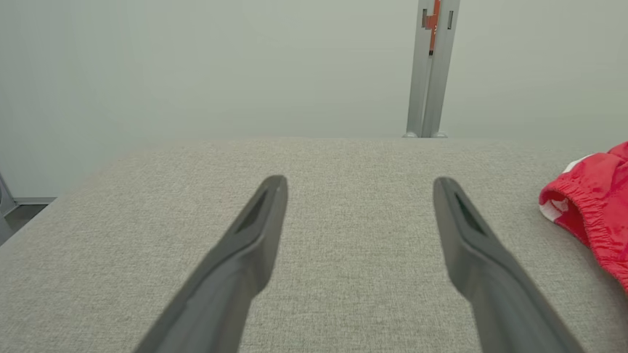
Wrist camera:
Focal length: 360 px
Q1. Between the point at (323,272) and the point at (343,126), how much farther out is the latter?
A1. 52.8cm

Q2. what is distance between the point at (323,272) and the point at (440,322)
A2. 8.8cm

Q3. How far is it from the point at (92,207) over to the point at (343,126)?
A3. 53.0cm

